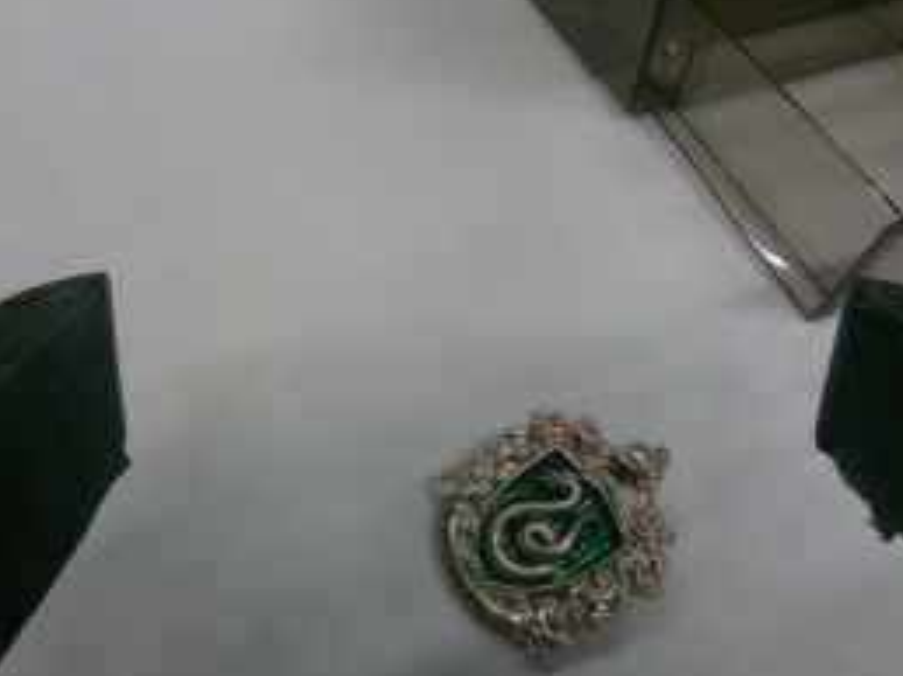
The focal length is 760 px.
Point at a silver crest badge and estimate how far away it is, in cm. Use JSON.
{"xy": [554, 534], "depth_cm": 12.1}
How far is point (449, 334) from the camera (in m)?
0.155
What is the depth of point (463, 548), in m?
0.124
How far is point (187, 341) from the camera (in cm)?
15.5
